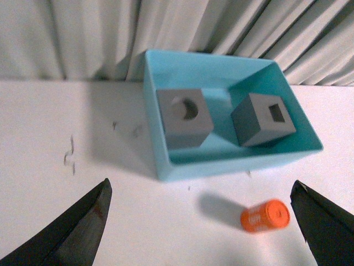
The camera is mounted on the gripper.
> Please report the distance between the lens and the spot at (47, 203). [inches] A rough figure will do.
13 inches
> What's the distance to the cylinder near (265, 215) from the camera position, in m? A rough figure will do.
0.35 meters
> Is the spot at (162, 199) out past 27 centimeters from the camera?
Yes
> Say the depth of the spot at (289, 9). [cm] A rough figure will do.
39 centimeters
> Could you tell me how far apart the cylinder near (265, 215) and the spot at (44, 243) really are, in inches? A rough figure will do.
14 inches
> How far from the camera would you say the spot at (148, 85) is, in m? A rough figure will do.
0.41 meters
